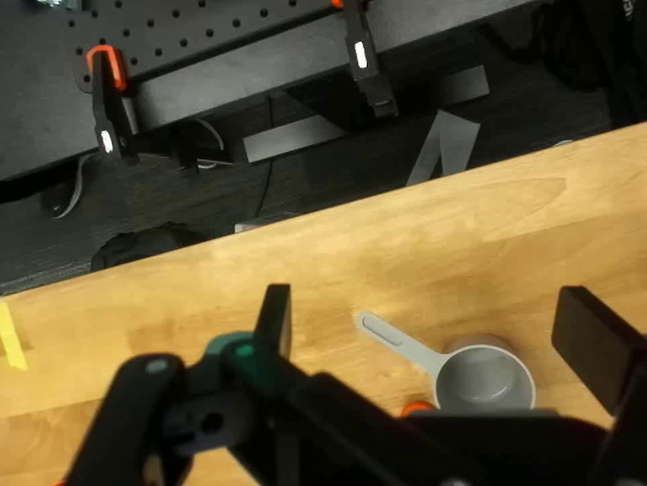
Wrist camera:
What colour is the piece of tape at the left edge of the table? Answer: The piece of tape is yellow.
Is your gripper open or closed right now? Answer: Open
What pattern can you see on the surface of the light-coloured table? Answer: Wood grain
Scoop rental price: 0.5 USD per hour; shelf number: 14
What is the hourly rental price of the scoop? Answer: 0.5 USD per hour
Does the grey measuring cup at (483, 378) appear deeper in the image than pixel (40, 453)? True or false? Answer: false
